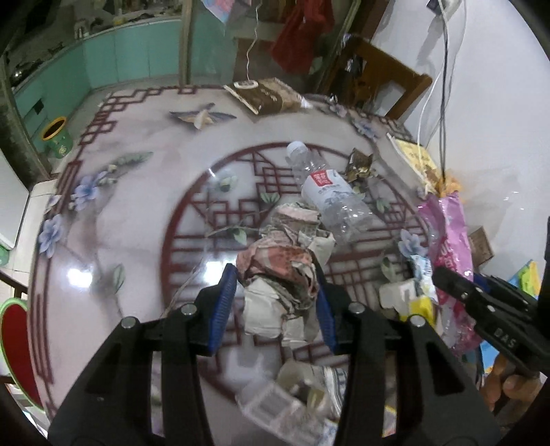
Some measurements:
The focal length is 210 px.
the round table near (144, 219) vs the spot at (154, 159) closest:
The round table near (144, 219)
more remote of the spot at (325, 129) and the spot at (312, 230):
The spot at (325, 129)
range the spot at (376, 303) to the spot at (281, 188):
0.210 metres
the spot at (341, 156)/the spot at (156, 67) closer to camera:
The spot at (341, 156)
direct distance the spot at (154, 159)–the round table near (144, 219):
0.106 metres
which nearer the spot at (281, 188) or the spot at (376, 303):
The spot at (376, 303)
